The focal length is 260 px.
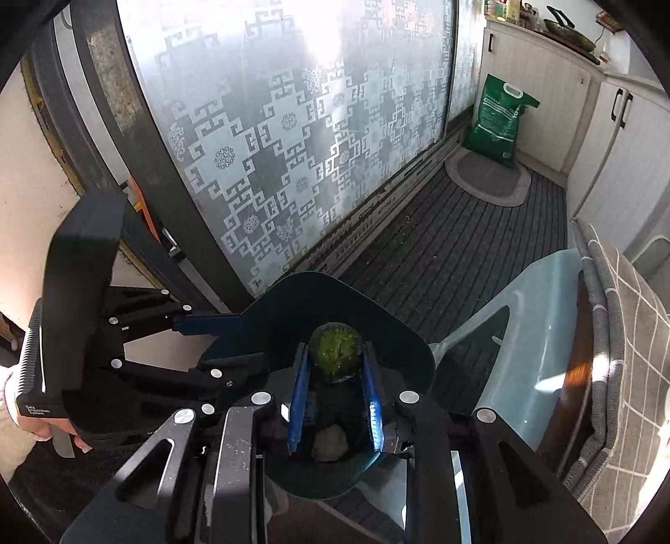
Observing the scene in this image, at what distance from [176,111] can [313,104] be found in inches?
8.27

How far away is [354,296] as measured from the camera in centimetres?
30.9

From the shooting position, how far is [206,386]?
4.81 inches

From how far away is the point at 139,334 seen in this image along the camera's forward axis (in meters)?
0.138

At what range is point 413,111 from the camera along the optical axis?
1.817ft

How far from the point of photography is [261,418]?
7.2 centimetres

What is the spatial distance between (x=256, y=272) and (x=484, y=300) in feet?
1.819

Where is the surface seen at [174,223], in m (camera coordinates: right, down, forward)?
(-0.186, -0.068, 0.249)

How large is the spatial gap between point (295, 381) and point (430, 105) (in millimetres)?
834

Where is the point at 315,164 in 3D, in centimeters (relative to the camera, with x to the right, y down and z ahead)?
(-3.4, -19.9, 40.1)

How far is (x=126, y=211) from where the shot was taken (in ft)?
0.589

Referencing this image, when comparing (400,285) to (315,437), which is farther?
(400,285)

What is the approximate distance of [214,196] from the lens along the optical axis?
28.5 centimetres

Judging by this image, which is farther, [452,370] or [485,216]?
[485,216]

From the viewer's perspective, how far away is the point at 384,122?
485mm

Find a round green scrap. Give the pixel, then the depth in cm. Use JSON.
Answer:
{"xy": [335, 349], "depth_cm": 10.9}

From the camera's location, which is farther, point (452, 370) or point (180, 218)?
point (452, 370)

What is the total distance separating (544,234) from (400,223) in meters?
0.571
